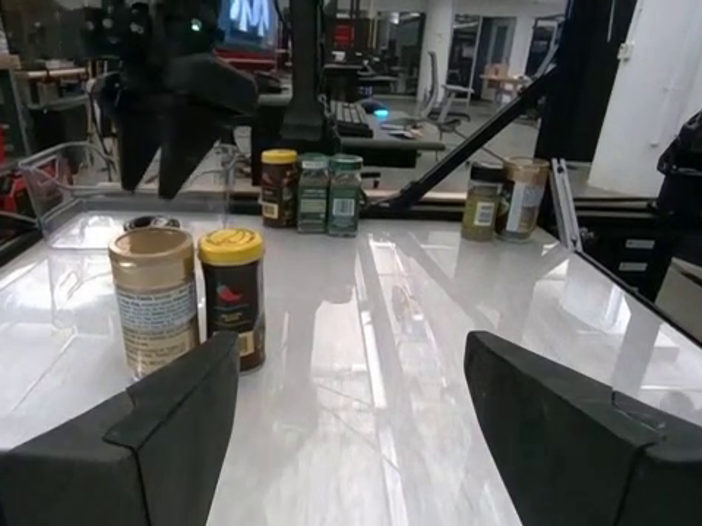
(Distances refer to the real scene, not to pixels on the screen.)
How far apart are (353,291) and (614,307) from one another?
0.28 metres

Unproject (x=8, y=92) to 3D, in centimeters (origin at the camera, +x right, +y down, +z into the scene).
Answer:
(-223.6, -111.3, 288.9)

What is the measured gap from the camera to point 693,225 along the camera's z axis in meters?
0.81

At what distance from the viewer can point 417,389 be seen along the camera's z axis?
0.38 metres

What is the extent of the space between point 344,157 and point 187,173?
33.9cm

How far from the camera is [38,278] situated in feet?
1.64

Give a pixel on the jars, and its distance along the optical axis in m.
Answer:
(234, 304), 0.348 m

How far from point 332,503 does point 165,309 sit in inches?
6.51

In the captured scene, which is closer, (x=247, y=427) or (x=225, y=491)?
(x=225, y=491)

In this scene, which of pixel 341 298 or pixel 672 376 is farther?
pixel 341 298

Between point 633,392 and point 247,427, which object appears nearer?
point 247,427

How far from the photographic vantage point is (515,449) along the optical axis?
8.7 cm

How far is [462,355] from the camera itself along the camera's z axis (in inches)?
16.76

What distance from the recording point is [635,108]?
354.2cm

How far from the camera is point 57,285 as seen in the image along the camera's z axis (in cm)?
48.5

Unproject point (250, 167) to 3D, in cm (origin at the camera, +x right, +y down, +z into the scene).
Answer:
(-21.4, -20.2, 98.9)

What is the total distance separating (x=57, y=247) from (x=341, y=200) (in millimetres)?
375

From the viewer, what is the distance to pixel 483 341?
0.331 ft
